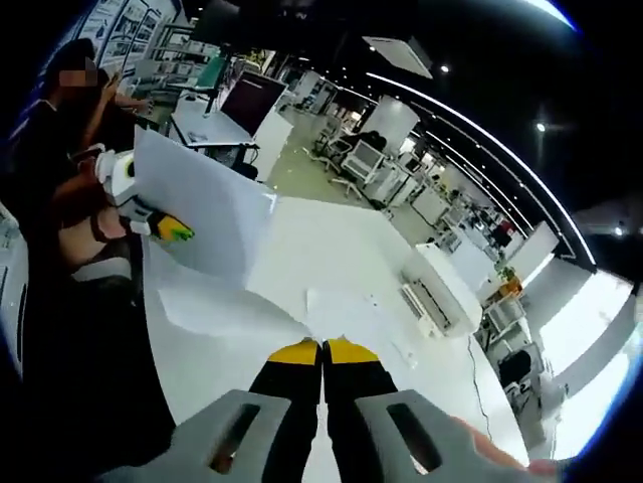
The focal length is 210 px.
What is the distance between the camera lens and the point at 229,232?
207mm

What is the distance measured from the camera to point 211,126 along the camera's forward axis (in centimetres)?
62.1

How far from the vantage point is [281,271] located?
532 millimetres

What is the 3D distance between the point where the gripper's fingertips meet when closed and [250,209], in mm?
127

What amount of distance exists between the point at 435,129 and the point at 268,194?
253.31 inches

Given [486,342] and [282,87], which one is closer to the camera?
[282,87]

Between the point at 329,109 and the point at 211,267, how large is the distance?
5989 mm

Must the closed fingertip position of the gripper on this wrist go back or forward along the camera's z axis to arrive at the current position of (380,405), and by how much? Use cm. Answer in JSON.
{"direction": "back", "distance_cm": 7.5}

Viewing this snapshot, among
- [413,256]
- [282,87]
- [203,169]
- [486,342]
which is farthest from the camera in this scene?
[486,342]

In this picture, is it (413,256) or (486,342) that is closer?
(413,256)

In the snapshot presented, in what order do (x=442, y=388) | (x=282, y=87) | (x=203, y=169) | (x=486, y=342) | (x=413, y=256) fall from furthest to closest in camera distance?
(x=486, y=342) > (x=413, y=256) > (x=282, y=87) > (x=442, y=388) > (x=203, y=169)

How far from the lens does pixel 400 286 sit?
0.776 meters

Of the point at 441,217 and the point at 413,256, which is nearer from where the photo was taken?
the point at 413,256

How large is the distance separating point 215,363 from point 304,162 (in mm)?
3726

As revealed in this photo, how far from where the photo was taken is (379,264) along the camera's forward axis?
811 mm

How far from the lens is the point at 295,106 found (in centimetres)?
504.8

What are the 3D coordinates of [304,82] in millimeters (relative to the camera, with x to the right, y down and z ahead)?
(-469, -4499, 4599)

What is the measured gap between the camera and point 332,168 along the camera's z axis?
4.021 metres

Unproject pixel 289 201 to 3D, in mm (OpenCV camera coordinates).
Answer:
(-123, -164, 799)

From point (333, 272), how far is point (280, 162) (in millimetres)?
2904

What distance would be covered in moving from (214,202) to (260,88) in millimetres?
709

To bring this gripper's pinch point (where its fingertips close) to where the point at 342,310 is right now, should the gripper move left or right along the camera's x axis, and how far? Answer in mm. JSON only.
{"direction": "right", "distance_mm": 42}

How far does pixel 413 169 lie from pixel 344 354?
3.686 metres

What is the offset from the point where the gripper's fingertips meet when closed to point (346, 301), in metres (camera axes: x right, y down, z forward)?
(0.056, 0.103, 0.444)

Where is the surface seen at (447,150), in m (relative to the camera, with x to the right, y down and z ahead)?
(3.553, -2.654, 4.793)

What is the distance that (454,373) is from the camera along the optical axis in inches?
21.98

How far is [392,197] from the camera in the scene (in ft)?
12.443
